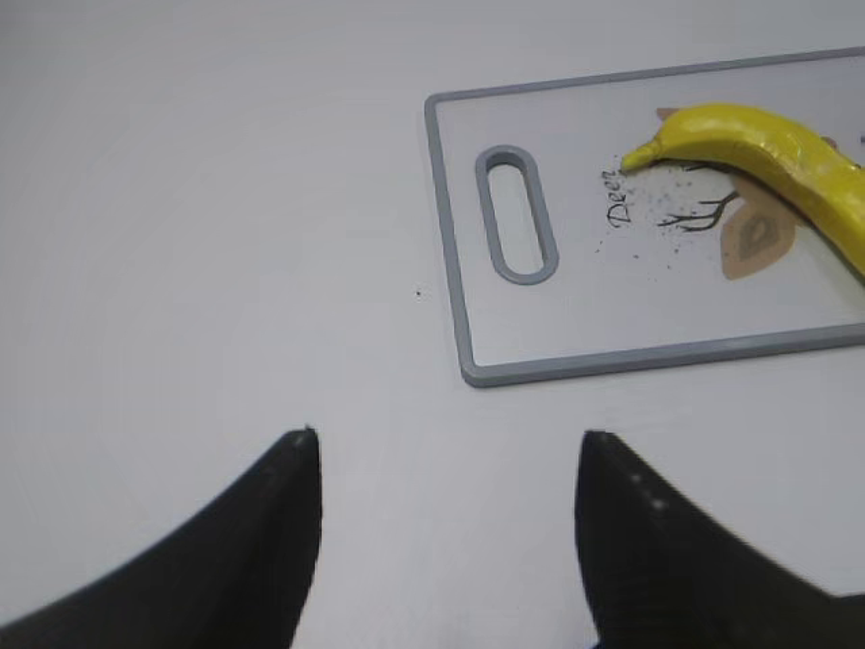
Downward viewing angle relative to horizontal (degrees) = 60
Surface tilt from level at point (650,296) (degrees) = 0
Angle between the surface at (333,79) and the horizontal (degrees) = 0
